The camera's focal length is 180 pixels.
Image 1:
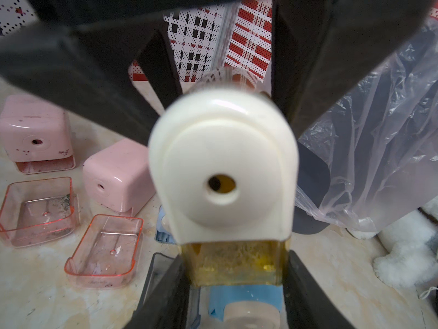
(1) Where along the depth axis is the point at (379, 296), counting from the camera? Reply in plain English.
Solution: That's 27.9 cm.
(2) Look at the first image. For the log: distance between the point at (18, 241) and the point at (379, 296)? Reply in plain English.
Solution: approx 48.4 cm
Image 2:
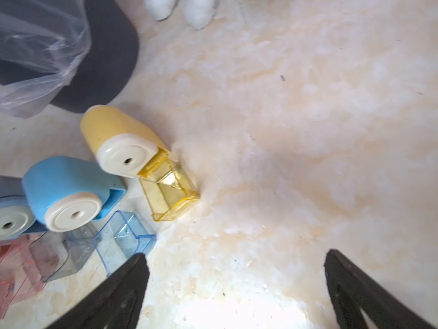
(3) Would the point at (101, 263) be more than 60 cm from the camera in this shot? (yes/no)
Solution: No
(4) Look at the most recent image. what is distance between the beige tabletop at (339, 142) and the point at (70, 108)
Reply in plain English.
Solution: Close to 41.5 cm.
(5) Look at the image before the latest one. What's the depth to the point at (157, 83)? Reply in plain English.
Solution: Maybe 9.6 cm.
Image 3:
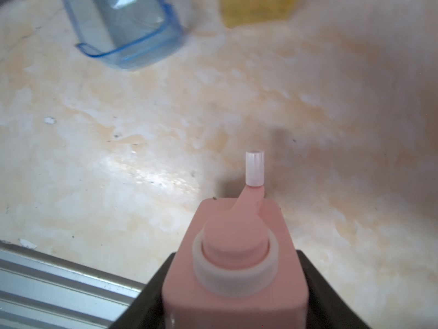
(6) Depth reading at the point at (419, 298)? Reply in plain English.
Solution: 16.6 cm from the camera.
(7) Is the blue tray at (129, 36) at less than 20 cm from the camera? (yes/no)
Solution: Yes
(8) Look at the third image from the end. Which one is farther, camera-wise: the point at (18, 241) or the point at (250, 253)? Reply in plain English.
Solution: Looks like the point at (18, 241).
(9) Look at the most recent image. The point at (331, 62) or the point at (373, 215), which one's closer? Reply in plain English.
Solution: The point at (331, 62).
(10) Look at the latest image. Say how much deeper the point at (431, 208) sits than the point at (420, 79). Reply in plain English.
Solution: Roughly 2.0 cm.
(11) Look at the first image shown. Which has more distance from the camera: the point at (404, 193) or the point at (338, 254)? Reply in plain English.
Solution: That's the point at (338, 254).
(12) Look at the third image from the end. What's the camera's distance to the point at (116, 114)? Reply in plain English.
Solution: Close to 5.9 cm.
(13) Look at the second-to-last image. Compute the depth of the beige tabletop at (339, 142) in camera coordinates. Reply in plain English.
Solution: I'd estimate 20.1 cm.
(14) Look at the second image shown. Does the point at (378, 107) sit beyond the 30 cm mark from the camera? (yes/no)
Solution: No
